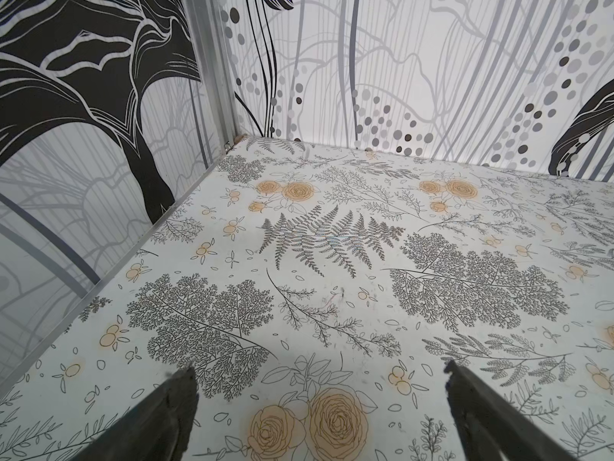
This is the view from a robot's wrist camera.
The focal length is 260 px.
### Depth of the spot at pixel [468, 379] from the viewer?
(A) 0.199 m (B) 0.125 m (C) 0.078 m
C

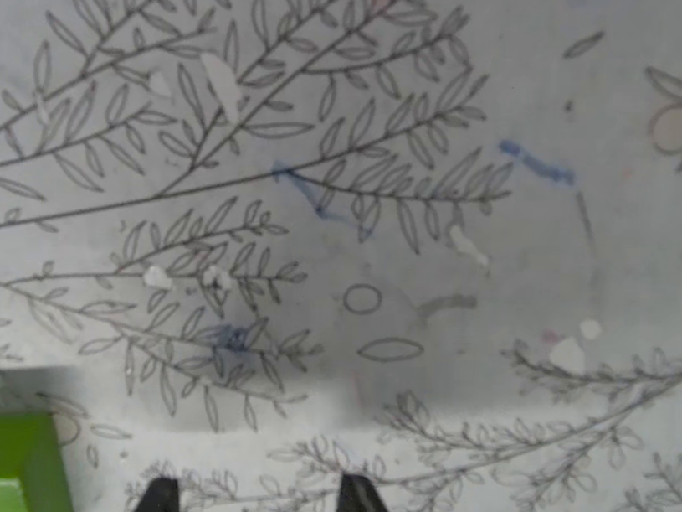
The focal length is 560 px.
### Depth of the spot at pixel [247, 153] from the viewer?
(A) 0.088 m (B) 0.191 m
A

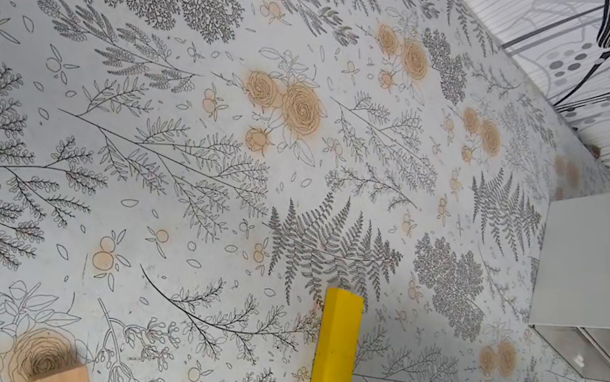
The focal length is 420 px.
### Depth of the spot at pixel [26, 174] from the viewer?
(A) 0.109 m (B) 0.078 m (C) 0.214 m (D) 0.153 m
C

